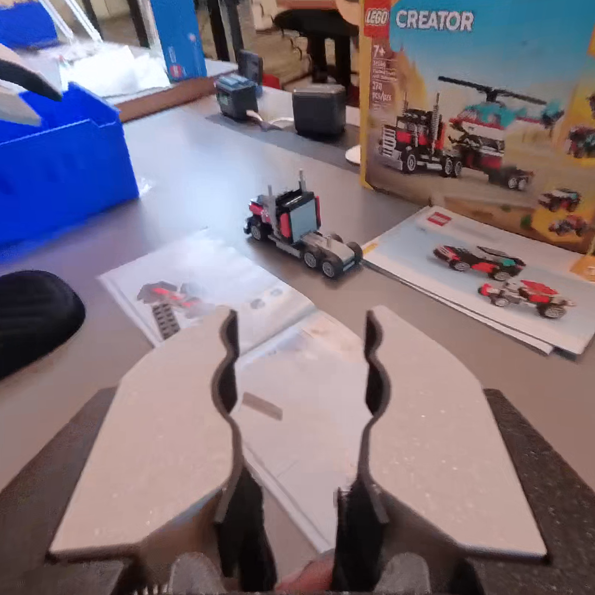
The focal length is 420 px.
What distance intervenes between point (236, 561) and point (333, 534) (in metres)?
0.054

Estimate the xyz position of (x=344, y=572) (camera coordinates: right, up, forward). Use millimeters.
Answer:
(24, -140, 200)

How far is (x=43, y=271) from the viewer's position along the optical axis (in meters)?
0.419

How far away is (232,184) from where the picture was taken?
0.572 m

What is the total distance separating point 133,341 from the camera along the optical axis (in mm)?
354

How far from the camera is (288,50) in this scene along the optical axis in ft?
15.308

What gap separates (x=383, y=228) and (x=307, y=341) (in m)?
0.184

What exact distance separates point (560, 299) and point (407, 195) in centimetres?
21.0

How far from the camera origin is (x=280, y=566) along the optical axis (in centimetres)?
20.6

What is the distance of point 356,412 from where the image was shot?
27.5 centimetres

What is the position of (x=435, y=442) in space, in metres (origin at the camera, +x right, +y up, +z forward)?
(0.027, -0.028, 0.078)

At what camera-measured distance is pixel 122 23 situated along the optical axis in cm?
526.0

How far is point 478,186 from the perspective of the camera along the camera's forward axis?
1.374 ft

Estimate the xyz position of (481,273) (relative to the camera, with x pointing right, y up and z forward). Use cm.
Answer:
(16.5, 2.0, 37.5)

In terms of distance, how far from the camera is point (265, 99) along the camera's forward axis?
85.8 centimetres

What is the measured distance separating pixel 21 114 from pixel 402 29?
0.323m
